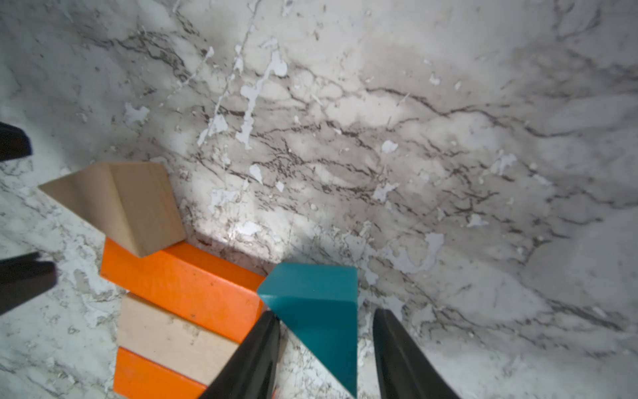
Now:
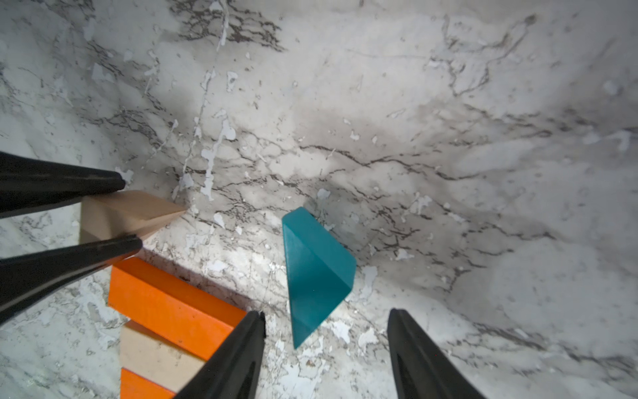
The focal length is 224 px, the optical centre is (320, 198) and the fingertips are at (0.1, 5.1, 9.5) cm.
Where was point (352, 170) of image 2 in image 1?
[427, 120]
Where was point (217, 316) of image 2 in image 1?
[243, 283]
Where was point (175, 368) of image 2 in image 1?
[190, 348]
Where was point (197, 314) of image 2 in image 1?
[216, 281]
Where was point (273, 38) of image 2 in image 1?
out of view
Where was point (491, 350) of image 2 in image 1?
[564, 330]
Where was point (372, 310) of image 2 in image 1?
[433, 283]
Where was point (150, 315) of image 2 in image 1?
[154, 285]
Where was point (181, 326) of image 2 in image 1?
[195, 297]
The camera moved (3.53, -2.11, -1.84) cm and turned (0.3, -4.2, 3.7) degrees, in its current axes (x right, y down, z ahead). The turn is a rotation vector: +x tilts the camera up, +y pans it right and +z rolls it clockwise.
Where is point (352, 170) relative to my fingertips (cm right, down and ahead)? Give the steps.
In image 1: (427, 120)
Lens distortion: small
With the camera's turn undone = (427, 120) rotated by (-0.3, 4.2, -3.7) degrees = (442, 111)
Parallax in x = 442 - 352 = 90 px
Pixels from centre = 442 - 320 = 122 px
Depth = (focal length · move right - pixels from centre · move ahead) / parallax = (224 · 3.53 - 122 · (-1.84)) / 90 = (790.72 - (-224.48)) / 90 = 1015.2 / 90 = 11.3 cm
Right of the camera = (x - centre x) · depth / focal length = (352 - 320) · 11.3 / 224 = 1.6 cm
Down from the camera = (y - centre y) · depth / focal length = (170 - 198) · 11.3 / 224 = -1.4 cm
Offset = (right, down, depth) - fingertips = (1.6, -1.4, 11.3) - (0.1, 5.1, 9.5) = (1.5, -6.5, 1.8) cm
Between the fingers? no
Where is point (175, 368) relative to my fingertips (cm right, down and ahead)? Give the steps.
In image 1: (190, 348)
Lens distortion: small
With the camera's turn undone = (190, 348) rotated by (-0.3, 4.2, -3.7) degrees = (220, 351)
Parallax in x = 220 - 175 = 45 px
Pixels from centre = 220 - 320 = -100 px
Depth = (focal length · move right - pixels from centre · move ahead) / parallax = (224 · 3.53 - (-100) · (-1.84)) / 45 = (790.72 - 184) / 45 = 606.72 / 45 = 13.5 cm
Right of the camera ≈ -8.8 cm
Down from the camera ≈ 9.6 cm
Offset = (right, down, depth) - fingertips = (-8.8, 9.6, 13.5) - (0.1, 5.1, 9.5) = (-8.9, 4.5, 4.0) cm
Between the fingers? no
